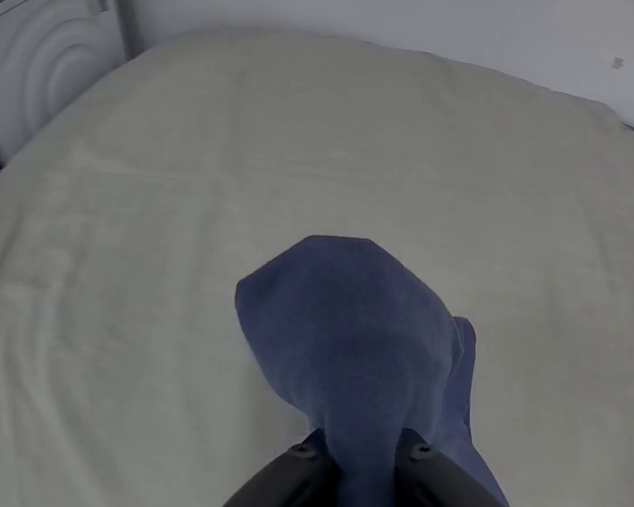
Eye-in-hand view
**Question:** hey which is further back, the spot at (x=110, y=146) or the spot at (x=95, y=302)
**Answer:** The spot at (x=110, y=146)

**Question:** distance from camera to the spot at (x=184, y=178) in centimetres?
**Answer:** About 38.7 centimeters

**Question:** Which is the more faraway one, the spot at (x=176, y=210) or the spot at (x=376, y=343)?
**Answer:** The spot at (x=176, y=210)

